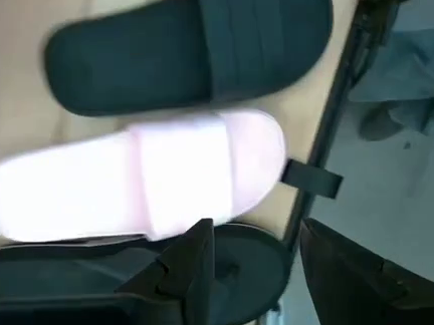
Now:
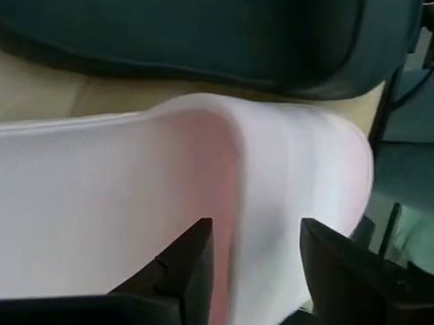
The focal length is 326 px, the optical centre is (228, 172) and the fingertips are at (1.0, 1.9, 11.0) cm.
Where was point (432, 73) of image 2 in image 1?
[372, 51]
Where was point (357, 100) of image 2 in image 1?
[300, 85]
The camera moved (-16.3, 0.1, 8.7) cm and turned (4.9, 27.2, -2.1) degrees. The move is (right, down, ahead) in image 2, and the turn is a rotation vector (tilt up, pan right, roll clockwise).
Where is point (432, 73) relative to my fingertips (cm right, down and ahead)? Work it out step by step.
Same point in image 1: (372, 51)
Lens distortion: small
Corrected for the turn = (372, 51) rotated by (-4.9, -27.2, 2.1) degrees = (211, 93)
Disparity in x = 211 - 432 = -221 px
Pixels from centre = 211 - 228 = -17 px
Depth = (focal length * move right - pixels from centre * move ahead) / disparity = (326 * (-16.3) - (-17) * 8.7) / (-221) = (-5313.8 - (-147.9)) / (-221) = -5165.9 / (-221) = 23.4 cm
Right of the camera ≈ 14.9 cm
Down from the camera ≈ -7.2 cm
Offset = (right, down, depth) - fingertips = (14.9, -7.2, 23.4) - (1.0, 1.9, 11.0) = (13.9, -9.1, 12.4) cm
If I closed now, would that point be between the fingertips? no
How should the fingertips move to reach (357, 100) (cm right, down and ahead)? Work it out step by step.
Same point in image 1: (300, 85)
Lens distortion: small
Corrected for the turn = (300, 85) rotated by (-4.9, -27.2, 2.1) degrees = (145, 114)
Disparity in x = 145 - 357 = -212 px
Pixels from centre = 145 - 228 = -83 px
Depth = (focal length * move right - pixels from centre * move ahead) / disparity = (326 * (-16.3) - (-83) * 8.7) / (-212) = (-5313.8 - (-722.1)) / (-212) = -4591.7 / (-212) = 21.7 cm
Right of the camera = (x - centre x) * depth / focal length = (357 - 228) * 21.7 / 326 = 8.6 cm
Down from the camera = (y - centre y) * depth / focal length = (100 - 172) * 21.7 / 326 = -4.8 cm
Offset = (right, down, depth) - fingertips = (8.6, -4.8, 21.7) - (1.0, 1.9, 11.0) = (7.6, -6.7, 10.7) cm
If I closed now, would that point be between the fingertips? no
